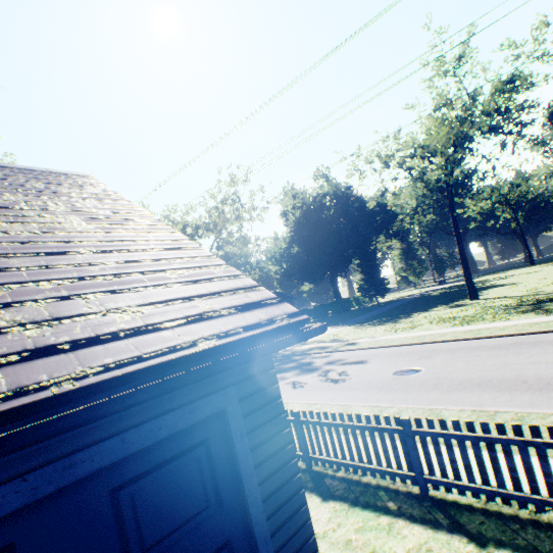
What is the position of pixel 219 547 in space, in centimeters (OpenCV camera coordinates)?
(-50, 237, 273)

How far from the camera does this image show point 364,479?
20.9 ft

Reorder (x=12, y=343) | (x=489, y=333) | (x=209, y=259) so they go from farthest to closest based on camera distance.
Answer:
(x=489, y=333) > (x=209, y=259) > (x=12, y=343)

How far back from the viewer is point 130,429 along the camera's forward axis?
2406mm

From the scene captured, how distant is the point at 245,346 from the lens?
10.6 feet

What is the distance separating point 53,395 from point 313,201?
53.0m

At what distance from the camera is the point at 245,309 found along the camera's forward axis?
3630 millimetres

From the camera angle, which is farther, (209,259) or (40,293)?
(209,259)

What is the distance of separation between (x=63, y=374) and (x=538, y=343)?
15961 mm

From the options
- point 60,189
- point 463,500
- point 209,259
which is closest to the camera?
point 209,259

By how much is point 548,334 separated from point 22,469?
17692mm

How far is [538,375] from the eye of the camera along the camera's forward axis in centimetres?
977

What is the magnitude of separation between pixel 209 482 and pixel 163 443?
601mm

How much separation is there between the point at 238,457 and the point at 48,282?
8.18 ft

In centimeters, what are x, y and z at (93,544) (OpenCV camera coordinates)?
(-126, 185, 209)

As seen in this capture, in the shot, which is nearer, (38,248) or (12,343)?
(12,343)

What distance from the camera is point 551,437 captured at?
4.50 m

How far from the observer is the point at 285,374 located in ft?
57.9

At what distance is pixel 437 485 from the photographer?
550 cm

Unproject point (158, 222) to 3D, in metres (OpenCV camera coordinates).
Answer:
(-2.12, -0.94, 5.74)

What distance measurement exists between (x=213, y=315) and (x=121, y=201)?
4.37 m

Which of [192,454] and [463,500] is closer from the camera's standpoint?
[192,454]

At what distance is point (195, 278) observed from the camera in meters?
4.03
